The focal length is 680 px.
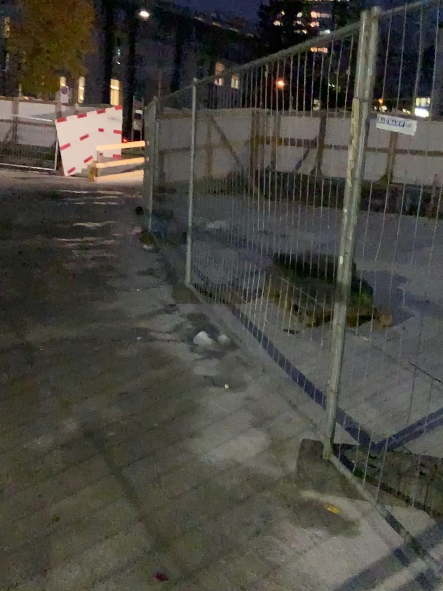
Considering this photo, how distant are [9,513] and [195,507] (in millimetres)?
732

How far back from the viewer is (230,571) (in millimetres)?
2393

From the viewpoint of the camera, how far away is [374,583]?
236 centimetres

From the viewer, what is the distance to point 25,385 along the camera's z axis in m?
3.95

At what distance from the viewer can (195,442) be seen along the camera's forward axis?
336 centimetres

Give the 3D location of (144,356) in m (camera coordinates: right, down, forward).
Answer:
(-0.52, 0.41, 4.53)

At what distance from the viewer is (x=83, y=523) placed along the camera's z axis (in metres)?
2.62

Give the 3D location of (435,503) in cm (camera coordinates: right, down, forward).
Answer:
(88, 86, 281)

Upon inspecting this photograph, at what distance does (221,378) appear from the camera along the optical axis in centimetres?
423

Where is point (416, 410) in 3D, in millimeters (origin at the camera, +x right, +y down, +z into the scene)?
(1097, 650, 3843)

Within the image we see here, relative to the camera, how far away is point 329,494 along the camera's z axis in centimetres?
293

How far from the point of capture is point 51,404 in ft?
12.1

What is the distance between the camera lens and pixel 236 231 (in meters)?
4.82

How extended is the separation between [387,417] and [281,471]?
0.92 meters
